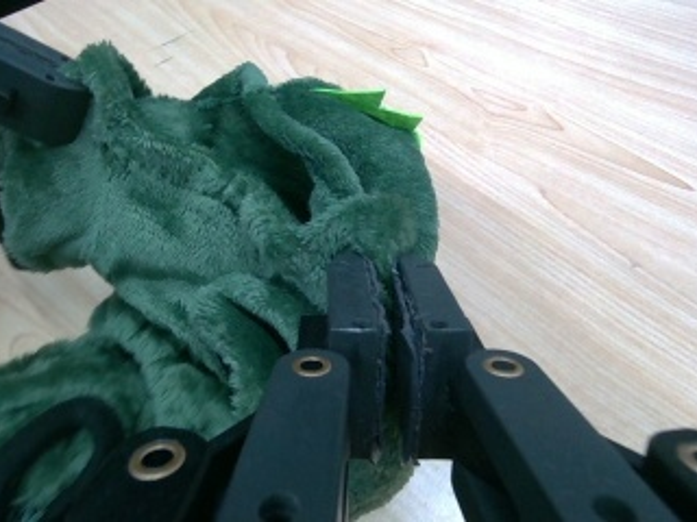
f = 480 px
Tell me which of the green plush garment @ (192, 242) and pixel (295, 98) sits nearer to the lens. The green plush garment @ (192, 242) is nearer the lens.
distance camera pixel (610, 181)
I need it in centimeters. I'd say 24.7cm.
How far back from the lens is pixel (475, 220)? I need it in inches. The depth is 9.3in.
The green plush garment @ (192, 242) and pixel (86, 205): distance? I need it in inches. ~1.8in
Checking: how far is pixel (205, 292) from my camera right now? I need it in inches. Estimated at 4.7in.
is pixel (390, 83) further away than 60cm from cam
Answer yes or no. no
